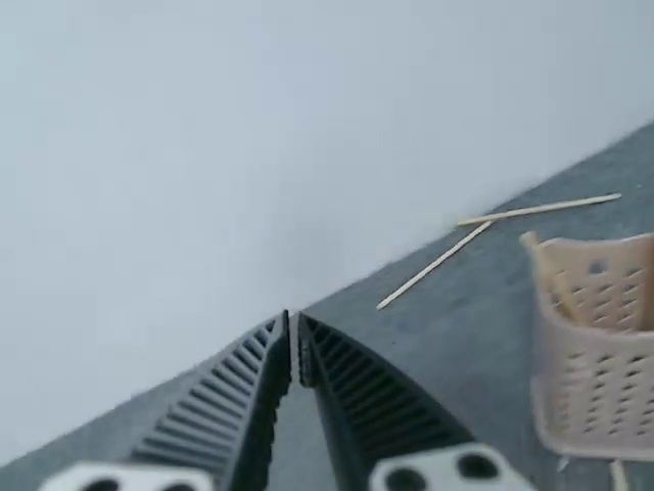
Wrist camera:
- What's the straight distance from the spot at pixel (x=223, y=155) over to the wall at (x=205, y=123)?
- approximately 3.2cm
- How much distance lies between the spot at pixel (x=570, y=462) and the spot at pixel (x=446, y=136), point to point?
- approximately 31.6cm
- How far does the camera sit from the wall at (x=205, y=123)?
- approximately 37.5cm
